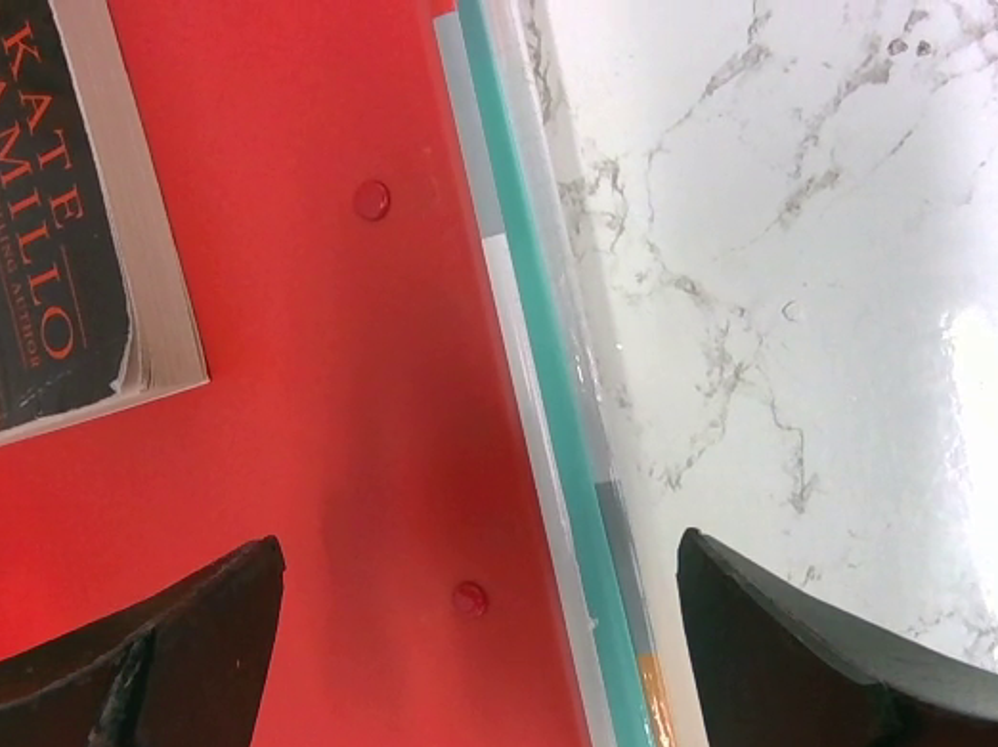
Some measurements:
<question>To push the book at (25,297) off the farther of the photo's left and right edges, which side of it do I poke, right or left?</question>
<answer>left</answer>
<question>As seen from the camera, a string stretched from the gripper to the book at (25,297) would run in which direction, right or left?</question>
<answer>left</answer>
